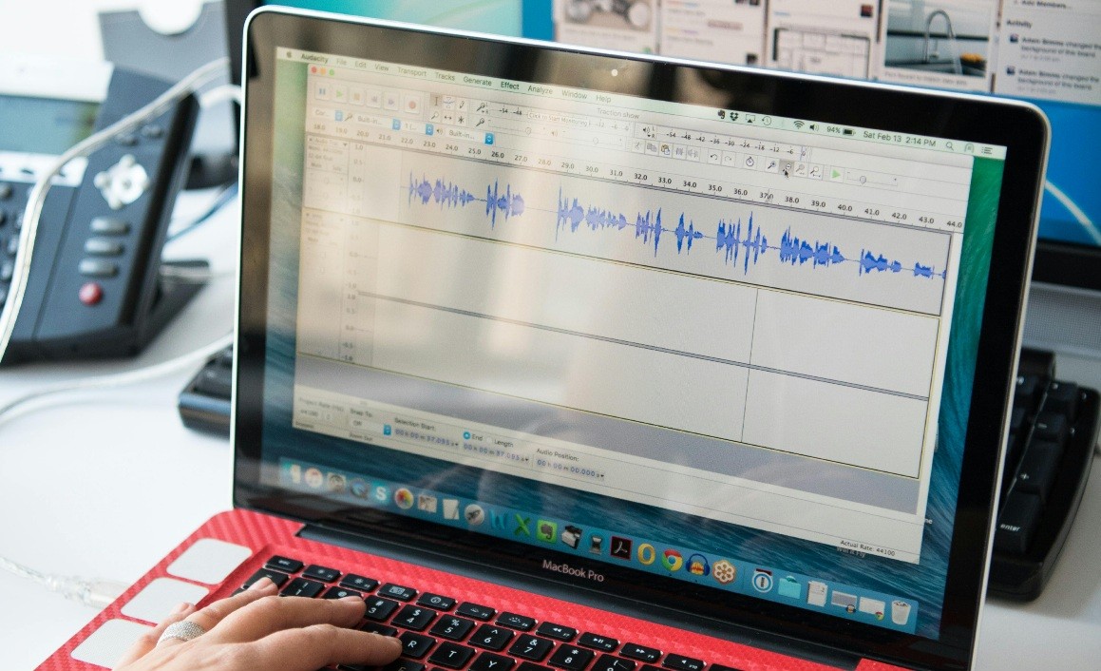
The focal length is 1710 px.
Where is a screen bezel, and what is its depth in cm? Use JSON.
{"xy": [657, 86], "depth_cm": 65.6}
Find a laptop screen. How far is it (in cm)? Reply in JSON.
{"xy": [625, 330], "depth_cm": 67.6}
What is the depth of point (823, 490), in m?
0.661
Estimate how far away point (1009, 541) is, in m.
0.719
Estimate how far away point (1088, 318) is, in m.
0.880
